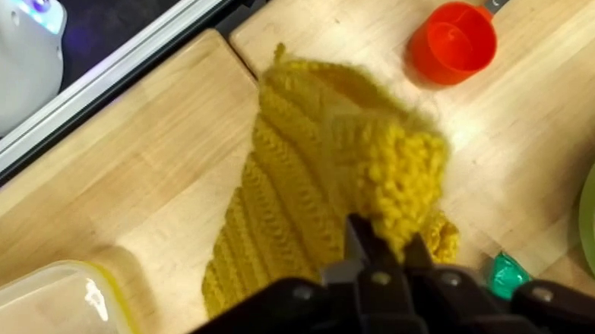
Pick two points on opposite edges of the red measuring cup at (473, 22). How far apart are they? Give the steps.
Physical size: about 5.2 cm
Edge pixels: (461, 1), (494, 55)
Apparent size = sqrt((494 - 461)^2 + (55 - 1)^2) = 63 px
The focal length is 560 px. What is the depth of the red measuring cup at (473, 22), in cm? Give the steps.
Distance from the camera = focal length * physical size / apparent size = 560 * 5.2 / 63 = 46.2 cm
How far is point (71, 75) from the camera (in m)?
0.561
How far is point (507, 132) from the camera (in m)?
0.493
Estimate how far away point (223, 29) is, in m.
0.569
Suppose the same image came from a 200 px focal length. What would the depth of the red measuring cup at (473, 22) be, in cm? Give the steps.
Distance from the camera = focal length * physical size / apparent size = 200 * 5.2 / 63 = 16.5 cm
